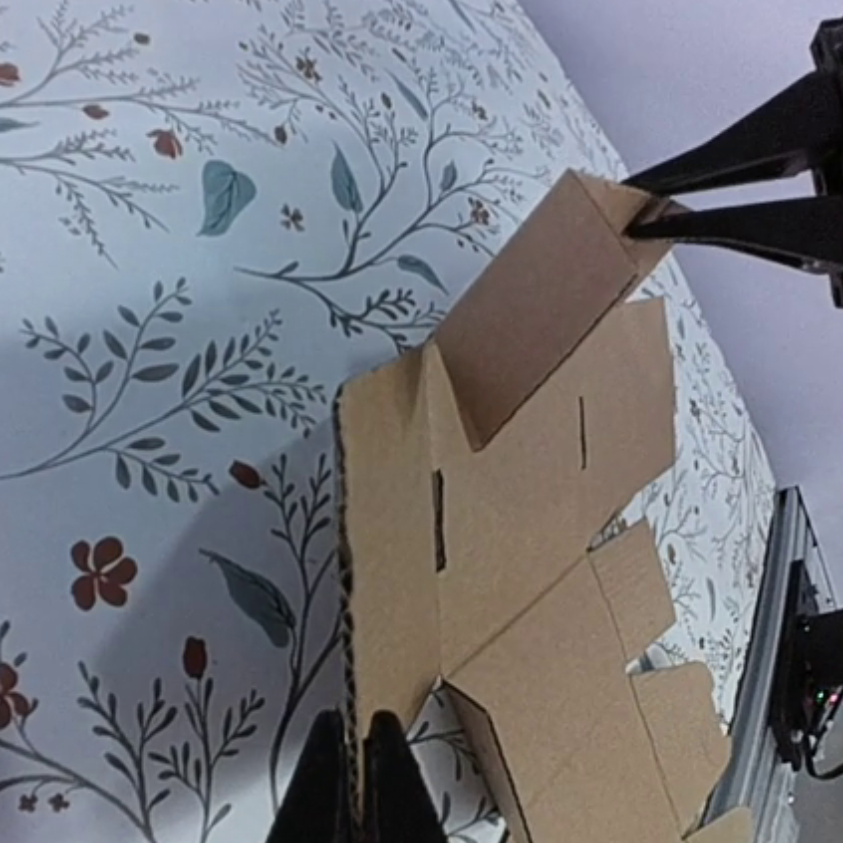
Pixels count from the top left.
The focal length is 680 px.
**Question:** If you cut the photo in half but wanted to keep the part of the floral cloth at (84,194), which half would you keep, left or right?
**Answer:** left

**Question:** Measured horizontally, which side edge of the photo is a shorter distance from the floral cloth at (84,194): right or left?
**Answer:** left

